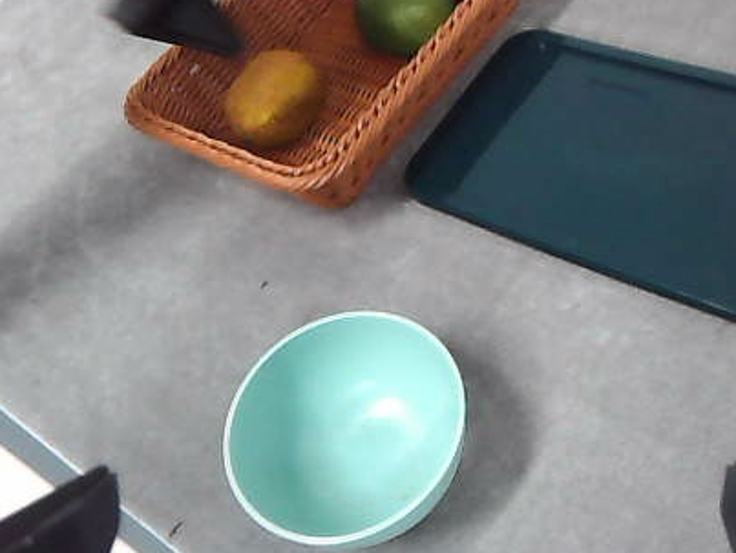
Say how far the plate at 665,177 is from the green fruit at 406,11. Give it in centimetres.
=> approximately 20.6 cm
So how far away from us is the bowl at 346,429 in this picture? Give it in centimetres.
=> approximately 44.0 cm
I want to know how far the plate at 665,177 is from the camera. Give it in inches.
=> approximately 18.8 in
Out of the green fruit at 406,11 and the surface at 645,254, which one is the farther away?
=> the green fruit at 406,11
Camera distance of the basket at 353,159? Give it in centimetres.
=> approximately 48.9 cm
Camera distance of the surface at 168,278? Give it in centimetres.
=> approximately 55.4 cm
